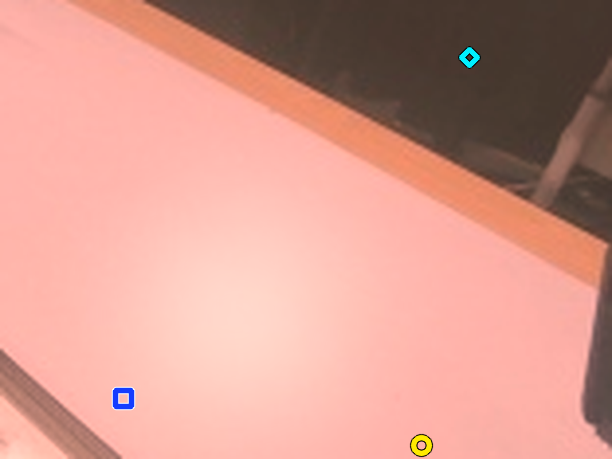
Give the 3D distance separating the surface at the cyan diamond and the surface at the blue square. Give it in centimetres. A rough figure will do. 178 cm
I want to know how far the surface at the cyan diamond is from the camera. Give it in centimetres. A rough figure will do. 195 cm
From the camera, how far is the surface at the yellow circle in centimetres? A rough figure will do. 30 cm
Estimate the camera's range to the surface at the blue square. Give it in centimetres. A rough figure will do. 27 cm
